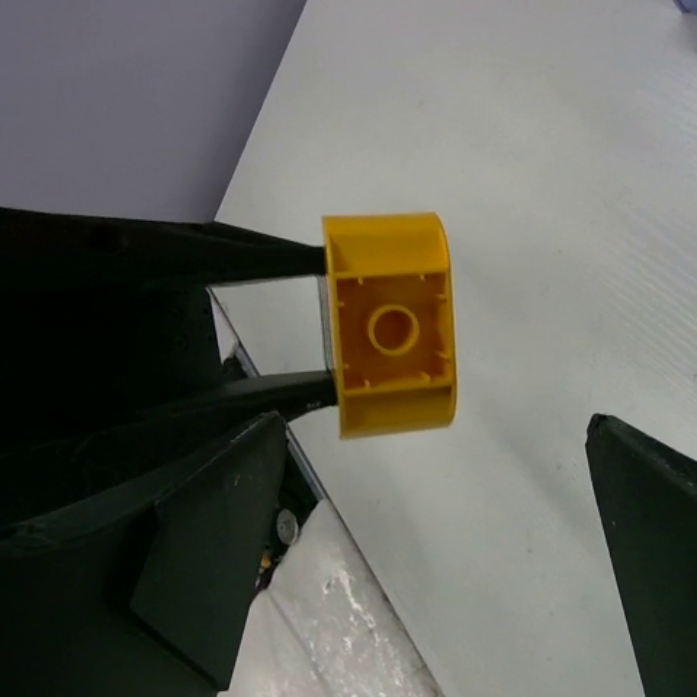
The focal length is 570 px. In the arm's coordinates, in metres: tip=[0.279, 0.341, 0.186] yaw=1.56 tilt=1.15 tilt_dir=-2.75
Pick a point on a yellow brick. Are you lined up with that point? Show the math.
Yellow brick: at (392, 324)
Going straight down, the gripper lands at: (459, 426)
Gap right in the image ≈ -0.007 m
Gap up in the image ≈ 0.026 m
Image right, in the arm's axes = (cos(yaw), sin(yaw)) = (cos(1.56), sin(1.56)) = (0.011, 1.000)
Image up, in the arm's axes = (-sin(yaw), cos(yaw)) = (-1.000, 0.011)
Move = gap right * image right + gap up * image up = -0.007 * (0.011, 1.000) + 0.026 * (-1.000, 0.011) = (-0.026, -0.007) m
Target = tip + move = (0.279, 0.341) + (-0.026, -0.007) = (0.253, 0.334) m
Distance to move = sqrt((-0.026)^2 + (-0.007)^2) = 0.027 m
Lined up (within 0.02 m)? 0.027 >= 0.02, so no
